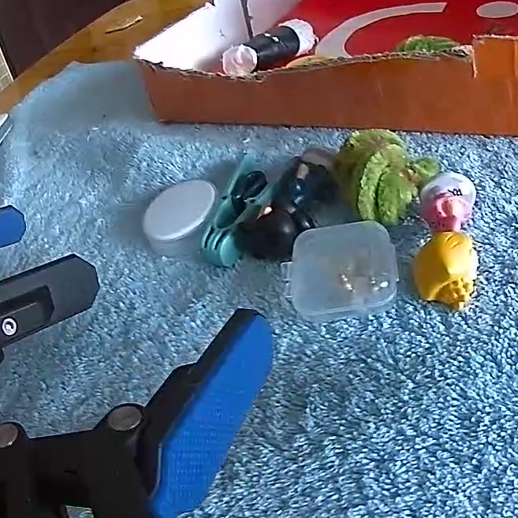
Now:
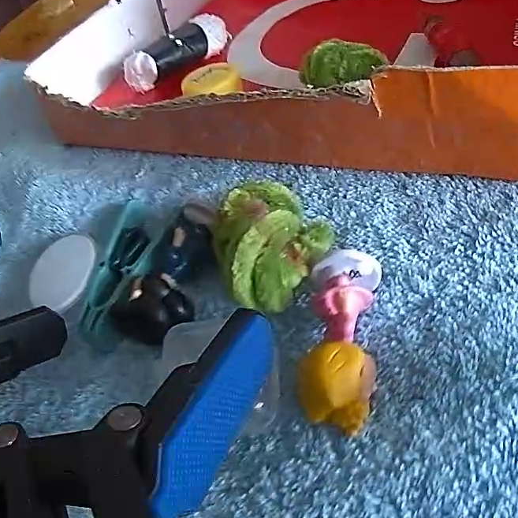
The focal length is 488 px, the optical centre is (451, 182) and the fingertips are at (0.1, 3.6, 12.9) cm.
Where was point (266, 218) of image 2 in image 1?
[387, 147]
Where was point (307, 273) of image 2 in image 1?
[417, 193]
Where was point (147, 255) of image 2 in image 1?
[269, 190]
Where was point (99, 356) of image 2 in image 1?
[218, 270]
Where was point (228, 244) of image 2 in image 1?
[356, 166]
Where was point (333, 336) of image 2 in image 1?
[443, 231]
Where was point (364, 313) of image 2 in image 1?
[465, 220]
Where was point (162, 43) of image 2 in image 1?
[257, 41]
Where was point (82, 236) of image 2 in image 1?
[199, 181]
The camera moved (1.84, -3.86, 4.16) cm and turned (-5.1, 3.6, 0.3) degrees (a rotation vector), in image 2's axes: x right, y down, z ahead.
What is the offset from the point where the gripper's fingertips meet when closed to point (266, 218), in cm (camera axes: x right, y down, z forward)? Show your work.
Match in image 1: (387, 147)
Lens distortion: small
With the camera's turn undone = (387, 147) rotated by (5.1, -3.6, -0.3) degrees = (354, 103)
Parallax in y = 103 − 218 = -115 px
Pixels from centre = 103 − 182 = -79 px
Depth = (focal length × move down − pixels from centre × move ahead) / parallax = (488 × (-3.86) − (-79) × 4.16) / (-115) = (-1883.68 − (-328.64)) / (-115) = -1555.04 / (-115) = 13.5 cm
Right of the camera ≈ -5.4 cm
Down from the camera ≈ 1.0 cm
From the fingertips = (right, down, depth) − fingertips = (-5.4, 1.0, 13.5) − (0.1, 3.6, 12.9) = (-5.5, -2.6, 0.6) cm
Between the fingers? no
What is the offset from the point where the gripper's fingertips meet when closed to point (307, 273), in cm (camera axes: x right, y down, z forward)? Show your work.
Match in image 1: (417, 193)
Lens distortion: small
With the camera's turn undone = (417, 193) rotated by (5.1, -3.6, -0.3) degrees = (386, 150)
Parallax in y = 150 − 273 = -123 px
Pixels from centre = 150 − 182 = -32 px
Depth = (focal length × move down − pixels from centre × move ahead) / parallax = (488 × (-3.86) − (-32) × 4.16) / (-123) = (-1883.68 − (-133.12)) / (-123) = -1750.56 / (-123) = 14.2 cm
Right of the camera ≈ -4.4 cm
Down from the camera ≈ 2.8 cm
From the fingertips = (right, down, depth) − fingertips = (-4.4, 2.8, 14.2) − (0.1, 3.6, 12.9) = (-4.5, -0.8, 1.3) cm
Between the fingers? maybe
